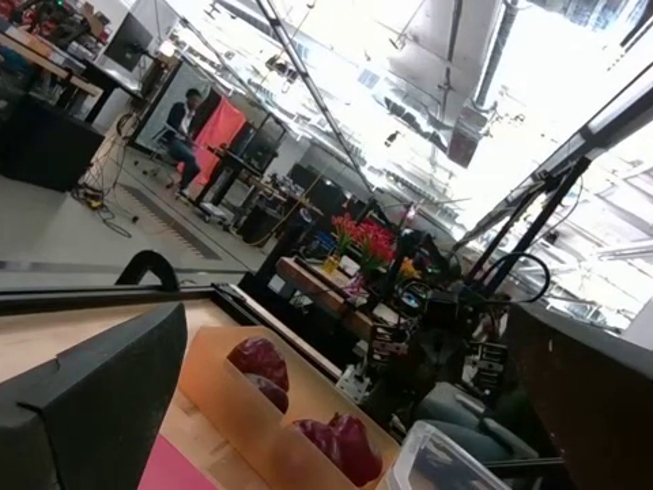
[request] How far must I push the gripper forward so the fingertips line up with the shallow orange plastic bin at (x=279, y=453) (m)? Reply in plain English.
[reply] Around 0.242 meters forward.
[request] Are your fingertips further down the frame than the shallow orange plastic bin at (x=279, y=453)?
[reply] No.
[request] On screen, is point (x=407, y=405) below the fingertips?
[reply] Yes.
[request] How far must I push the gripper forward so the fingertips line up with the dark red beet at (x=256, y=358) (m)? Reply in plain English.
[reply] Around 0.337 meters forward.
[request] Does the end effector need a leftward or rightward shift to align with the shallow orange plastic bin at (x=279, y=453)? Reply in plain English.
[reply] Left!
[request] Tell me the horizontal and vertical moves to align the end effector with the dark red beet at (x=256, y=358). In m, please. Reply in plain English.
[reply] Jog 0.075 meters left and 0.236 meters down.
